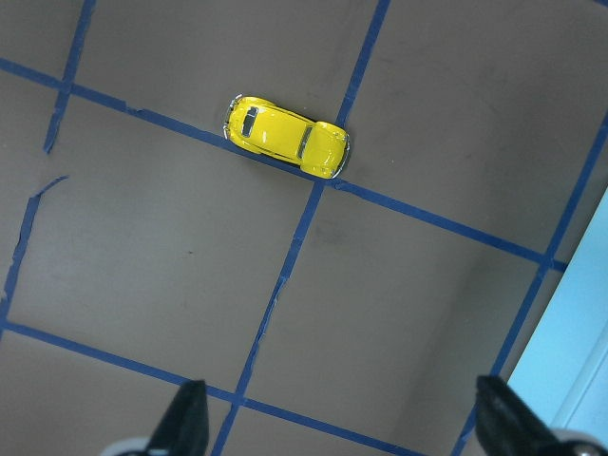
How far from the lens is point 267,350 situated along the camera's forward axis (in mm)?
445

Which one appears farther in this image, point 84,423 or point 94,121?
point 84,423

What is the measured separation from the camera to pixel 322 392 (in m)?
0.454

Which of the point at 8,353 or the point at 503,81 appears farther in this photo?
the point at 8,353

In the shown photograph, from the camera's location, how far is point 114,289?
43.0 centimetres

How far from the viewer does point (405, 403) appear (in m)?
0.458

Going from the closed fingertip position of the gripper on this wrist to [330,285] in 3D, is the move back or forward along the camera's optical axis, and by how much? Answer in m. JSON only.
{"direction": "forward", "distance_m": 0.275}

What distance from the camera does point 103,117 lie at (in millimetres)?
403

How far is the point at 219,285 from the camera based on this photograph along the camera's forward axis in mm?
432

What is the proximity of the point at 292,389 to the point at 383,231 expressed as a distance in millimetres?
187

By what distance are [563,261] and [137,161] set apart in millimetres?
423

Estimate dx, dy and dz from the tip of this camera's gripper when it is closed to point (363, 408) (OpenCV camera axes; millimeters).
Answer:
(48, 130, 298)

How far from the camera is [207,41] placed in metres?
0.394

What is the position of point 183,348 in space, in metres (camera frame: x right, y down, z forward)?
(-0.122, 0.120, 0.442)

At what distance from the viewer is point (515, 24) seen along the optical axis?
1.302ft

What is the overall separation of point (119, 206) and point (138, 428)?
0.232m

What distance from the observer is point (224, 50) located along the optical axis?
1.300 feet

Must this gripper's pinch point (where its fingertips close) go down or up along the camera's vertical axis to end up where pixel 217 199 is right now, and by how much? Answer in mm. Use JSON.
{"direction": "up", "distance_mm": 84}

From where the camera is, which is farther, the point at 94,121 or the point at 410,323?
the point at 410,323

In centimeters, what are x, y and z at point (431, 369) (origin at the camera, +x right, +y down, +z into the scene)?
(12.9, 14.4, 45.2)

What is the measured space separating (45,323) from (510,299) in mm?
463

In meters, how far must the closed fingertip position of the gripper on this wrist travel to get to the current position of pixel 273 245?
0.274

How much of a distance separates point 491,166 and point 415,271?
0.402 feet

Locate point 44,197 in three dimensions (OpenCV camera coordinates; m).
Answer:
(-0.246, -0.029, 0.414)

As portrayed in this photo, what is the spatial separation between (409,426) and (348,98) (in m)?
0.339
